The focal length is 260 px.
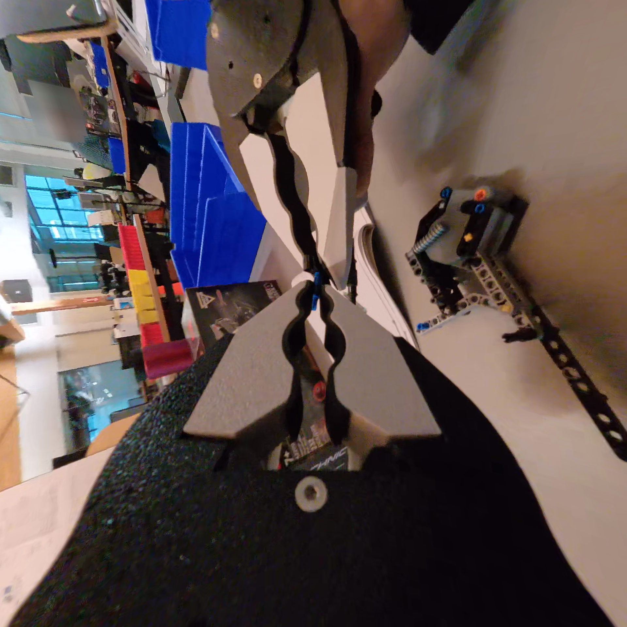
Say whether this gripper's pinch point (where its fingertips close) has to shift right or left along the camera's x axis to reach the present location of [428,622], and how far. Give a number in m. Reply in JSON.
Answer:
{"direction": "right", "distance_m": 0.016}

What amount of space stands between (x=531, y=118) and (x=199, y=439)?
0.233 m

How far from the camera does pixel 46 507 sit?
0.361 meters

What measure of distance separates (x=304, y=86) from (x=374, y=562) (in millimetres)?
167

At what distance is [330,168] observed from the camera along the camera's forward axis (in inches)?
4.98

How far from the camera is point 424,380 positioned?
3.09 inches

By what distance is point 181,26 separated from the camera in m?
0.439

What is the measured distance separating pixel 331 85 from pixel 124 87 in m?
3.780

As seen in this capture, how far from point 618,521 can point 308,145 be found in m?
0.272

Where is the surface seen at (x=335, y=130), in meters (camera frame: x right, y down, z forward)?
(0.010, -0.083, 0.120)

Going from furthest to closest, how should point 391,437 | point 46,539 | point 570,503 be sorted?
point 46,539 > point 570,503 > point 391,437

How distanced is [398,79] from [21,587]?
2.344 feet

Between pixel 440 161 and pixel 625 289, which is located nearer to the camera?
pixel 625 289

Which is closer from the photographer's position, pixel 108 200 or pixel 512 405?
pixel 512 405

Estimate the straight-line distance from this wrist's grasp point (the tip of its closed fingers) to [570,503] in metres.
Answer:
0.215

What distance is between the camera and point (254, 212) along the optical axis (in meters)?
0.404

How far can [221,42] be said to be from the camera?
139 millimetres

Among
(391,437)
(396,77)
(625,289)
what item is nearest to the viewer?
(391,437)

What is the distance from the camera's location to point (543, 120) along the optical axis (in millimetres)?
152

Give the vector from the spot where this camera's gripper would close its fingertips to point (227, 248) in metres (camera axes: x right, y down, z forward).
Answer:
(-0.141, -0.092, 0.277)

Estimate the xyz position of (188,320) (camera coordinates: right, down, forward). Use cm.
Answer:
(-17.7, 1.0, 37.4)

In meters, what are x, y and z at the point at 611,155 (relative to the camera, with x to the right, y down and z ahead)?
(0.152, -0.080, 0.134)

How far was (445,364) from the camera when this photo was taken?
22.3cm

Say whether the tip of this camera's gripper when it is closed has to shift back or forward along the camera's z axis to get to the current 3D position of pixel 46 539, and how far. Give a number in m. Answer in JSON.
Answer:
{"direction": "forward", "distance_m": 0.198}

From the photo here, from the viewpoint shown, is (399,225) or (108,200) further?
(108,200)

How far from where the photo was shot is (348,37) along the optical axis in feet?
0.361

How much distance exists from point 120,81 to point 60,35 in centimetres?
285.7
